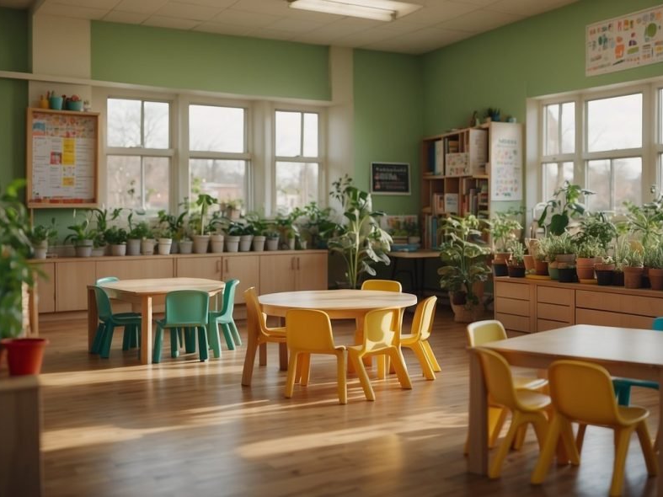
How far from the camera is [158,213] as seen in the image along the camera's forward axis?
9.32 meters

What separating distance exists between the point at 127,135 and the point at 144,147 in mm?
245

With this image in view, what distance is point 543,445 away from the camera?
3776 millimetres

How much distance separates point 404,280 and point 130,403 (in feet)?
19.2

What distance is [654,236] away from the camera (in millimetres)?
6673

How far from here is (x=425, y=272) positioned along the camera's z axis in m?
10.5

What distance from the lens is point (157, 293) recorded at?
6498mm

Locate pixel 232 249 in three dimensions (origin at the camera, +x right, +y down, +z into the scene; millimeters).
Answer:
(-1205, 15, 9402)

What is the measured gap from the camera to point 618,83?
25.2 ft

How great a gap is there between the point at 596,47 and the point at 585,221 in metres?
1.94

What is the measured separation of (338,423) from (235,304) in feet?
15.5

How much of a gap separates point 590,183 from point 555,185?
1.68 feet

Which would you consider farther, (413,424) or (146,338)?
(146,338)

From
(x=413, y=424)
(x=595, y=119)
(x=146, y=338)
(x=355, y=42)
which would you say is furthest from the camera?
(x=355, y=42)

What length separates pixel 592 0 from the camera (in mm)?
7873

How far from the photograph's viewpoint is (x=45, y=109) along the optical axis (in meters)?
8.55

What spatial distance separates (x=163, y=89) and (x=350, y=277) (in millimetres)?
3196

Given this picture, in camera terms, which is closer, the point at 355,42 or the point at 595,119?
the point at 595,119

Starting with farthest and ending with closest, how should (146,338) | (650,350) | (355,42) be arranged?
(355,42) → (146,338) → (650,350)

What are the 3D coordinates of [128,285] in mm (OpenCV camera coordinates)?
(-1797, 332, 6891)

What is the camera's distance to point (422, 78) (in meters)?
10.7

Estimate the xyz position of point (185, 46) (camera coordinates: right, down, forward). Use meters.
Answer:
(-1.74, -2.42, 9.29)

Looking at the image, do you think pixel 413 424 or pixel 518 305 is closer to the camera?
pixel 413 424
